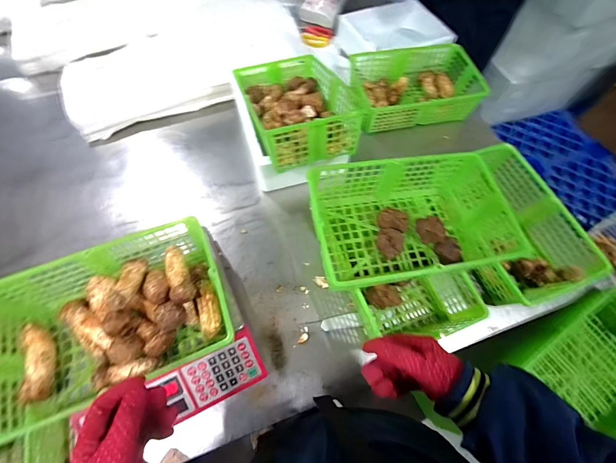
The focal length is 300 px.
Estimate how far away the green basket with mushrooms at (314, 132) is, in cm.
69.3
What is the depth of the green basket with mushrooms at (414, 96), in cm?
85.2
